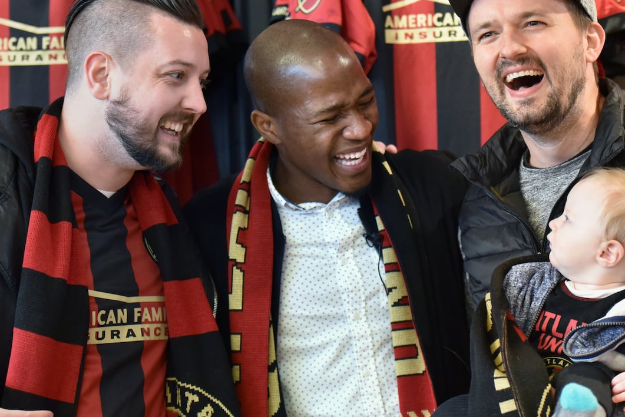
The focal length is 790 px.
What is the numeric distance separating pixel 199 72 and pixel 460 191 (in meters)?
0.82

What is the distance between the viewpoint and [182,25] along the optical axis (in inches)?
84.9

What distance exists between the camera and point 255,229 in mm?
2210

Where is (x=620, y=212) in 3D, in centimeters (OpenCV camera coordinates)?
(64, 1, 162)

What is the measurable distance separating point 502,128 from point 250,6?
137 centimetres

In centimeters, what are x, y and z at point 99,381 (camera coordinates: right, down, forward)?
(-52, 42, 195)

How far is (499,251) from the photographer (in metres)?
1.95

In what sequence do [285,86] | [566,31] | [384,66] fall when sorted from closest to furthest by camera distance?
[566,31] → [285,86] → [384,66]

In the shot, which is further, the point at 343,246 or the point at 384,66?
the point at 384,66

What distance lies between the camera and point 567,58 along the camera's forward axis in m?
1.90

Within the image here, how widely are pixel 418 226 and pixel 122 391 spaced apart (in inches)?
35.1

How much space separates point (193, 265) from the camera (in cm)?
216

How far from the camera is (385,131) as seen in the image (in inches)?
112

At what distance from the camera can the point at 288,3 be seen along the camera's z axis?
9.46 feet

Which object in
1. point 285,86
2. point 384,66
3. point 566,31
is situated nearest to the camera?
point 566,31

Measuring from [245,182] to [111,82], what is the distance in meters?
0.48

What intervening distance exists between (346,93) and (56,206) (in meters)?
0.83

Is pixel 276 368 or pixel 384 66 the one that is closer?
pixel 276 368

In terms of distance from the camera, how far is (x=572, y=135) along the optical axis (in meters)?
1.94

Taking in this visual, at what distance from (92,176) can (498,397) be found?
1.21 meters

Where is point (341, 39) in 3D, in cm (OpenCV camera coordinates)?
(9, -50, 233)

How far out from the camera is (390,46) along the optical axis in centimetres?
282
